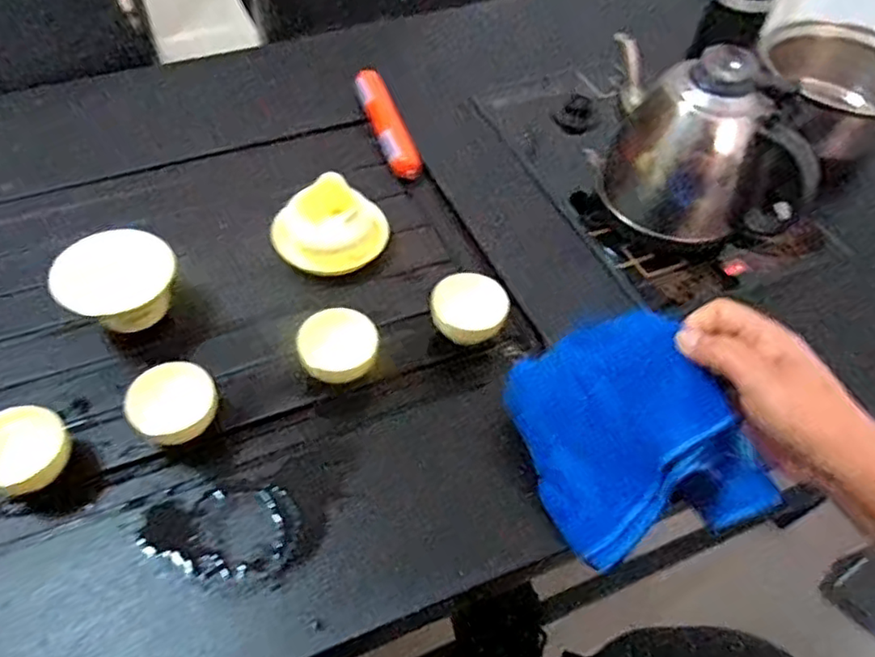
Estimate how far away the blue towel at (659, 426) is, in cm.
43.9
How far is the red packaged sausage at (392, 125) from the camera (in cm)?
70.2
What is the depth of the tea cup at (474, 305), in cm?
53.9
